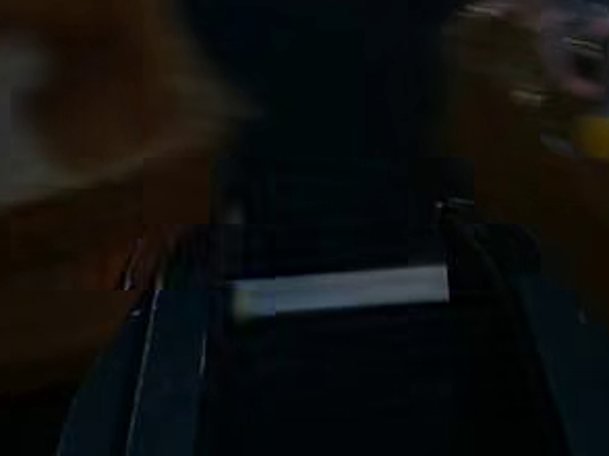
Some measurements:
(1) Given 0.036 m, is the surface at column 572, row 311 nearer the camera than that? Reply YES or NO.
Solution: NO
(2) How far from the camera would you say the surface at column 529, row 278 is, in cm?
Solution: That's 8.7 cm.
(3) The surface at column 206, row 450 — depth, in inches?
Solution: Looks like 2.6 in.
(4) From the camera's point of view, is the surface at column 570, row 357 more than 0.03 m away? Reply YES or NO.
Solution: YES
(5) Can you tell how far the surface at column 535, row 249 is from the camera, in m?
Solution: It's roughly 0.091 m from the lens.
